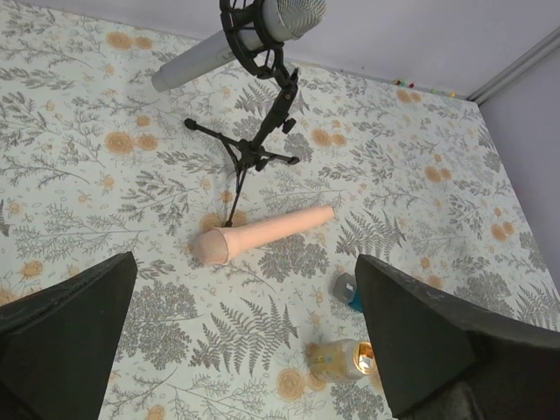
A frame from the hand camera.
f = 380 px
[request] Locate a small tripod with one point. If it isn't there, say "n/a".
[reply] x=280, y=107
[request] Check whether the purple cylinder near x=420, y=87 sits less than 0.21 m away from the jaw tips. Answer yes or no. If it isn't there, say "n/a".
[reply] n/a
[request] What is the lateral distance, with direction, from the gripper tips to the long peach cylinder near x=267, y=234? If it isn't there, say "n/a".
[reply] right by 0.027 m
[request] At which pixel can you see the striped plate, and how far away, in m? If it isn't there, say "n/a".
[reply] n/a
